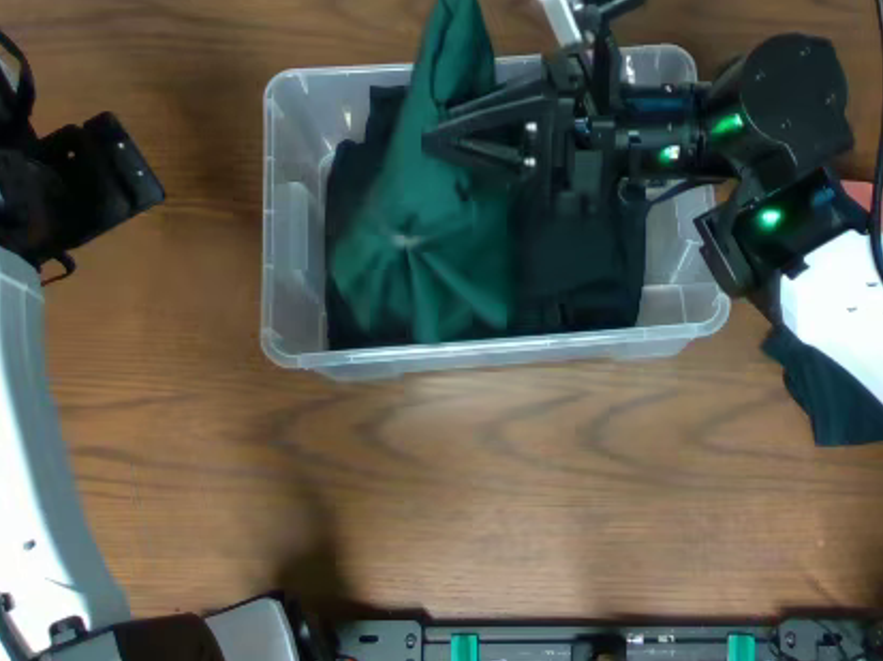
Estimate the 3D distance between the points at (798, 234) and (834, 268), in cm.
3.1
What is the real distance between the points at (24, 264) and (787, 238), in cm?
39.3
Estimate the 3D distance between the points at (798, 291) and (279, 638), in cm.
42.1
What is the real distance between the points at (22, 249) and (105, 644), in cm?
19.6
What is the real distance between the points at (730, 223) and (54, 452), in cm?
36.9
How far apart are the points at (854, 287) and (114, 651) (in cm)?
38.6
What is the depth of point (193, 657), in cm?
45.5
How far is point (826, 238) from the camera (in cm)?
54.2
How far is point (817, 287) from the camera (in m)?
0.524
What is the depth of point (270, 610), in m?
0.677
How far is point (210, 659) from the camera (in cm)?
47.7
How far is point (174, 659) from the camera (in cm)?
43.2
